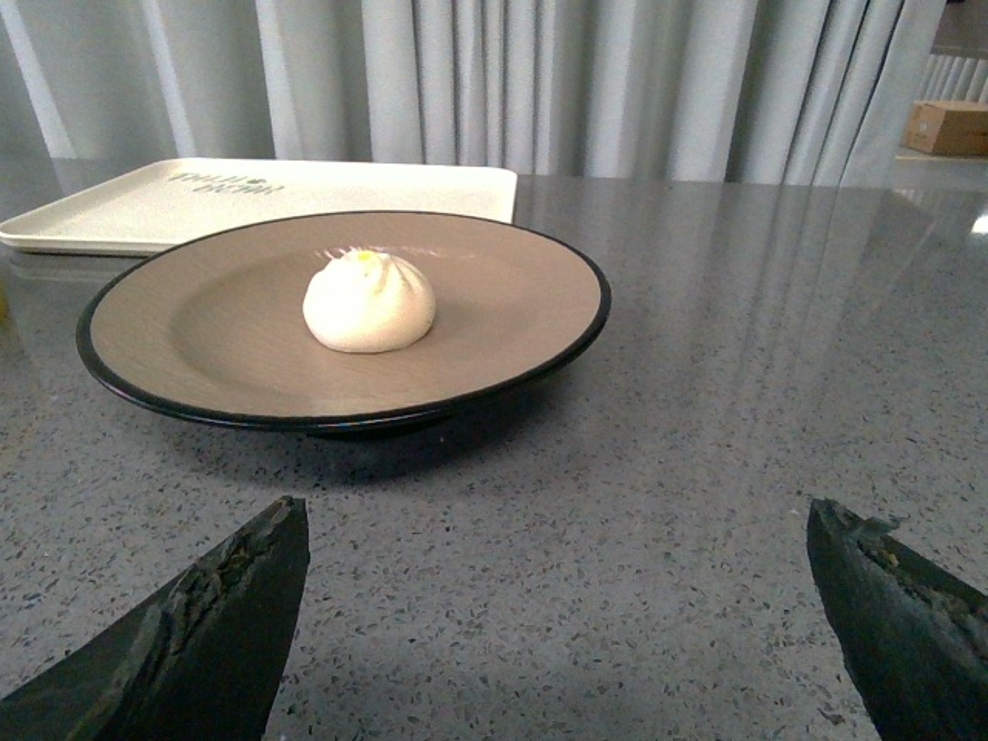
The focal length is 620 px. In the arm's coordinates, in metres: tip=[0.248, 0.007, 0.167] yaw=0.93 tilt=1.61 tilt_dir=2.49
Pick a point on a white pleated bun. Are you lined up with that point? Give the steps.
White pleated bun: pixel (368, 301)
Where the gripper would land, going straight down: below the image
Gap right in the image: about -0.061 m
Gap up in the image: about 0.164 m
Image right, in the arm's axes = (cos(yaw), sin(yaw)) = (cos(0.93), sin(0.93)) = (0.598, 0.802)
Image up, in the arm's axes = (-sin(yaw), cos(yaw)) = (-0.802, 0.598)
Move = gap right * image right + gap up * image up = -0.061 * (0.598, 0.802) + 0.164 * (-0.802, 0.598) = (-0.168, 0.049) m
Goal = tip + move = (0.248, 0.007) + (-0.168, 0.049) = (0.080, 0.056) m
Distance to move = sqrt((-0.168)^2 + 0.049^2) = 0.175 m
Lined up (within 0.02 m)? 0.175 >= 0.02, so no
